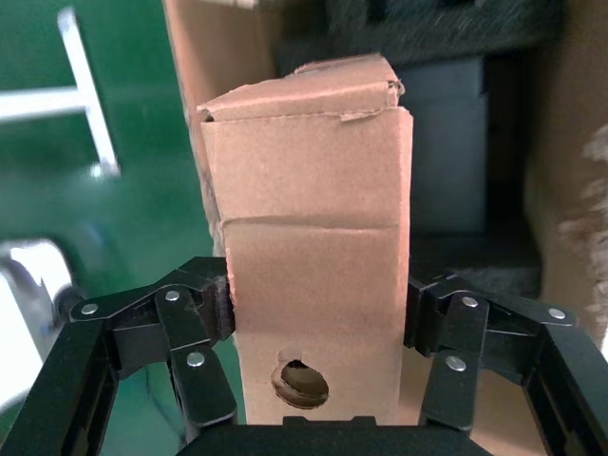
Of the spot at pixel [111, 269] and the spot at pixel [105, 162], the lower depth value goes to the spot at pixel [105, 162].
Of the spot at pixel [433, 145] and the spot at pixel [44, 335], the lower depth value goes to the spot at pixel [433, 145].
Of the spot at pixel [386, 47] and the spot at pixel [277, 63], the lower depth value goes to the spot at pixel [386, 47].
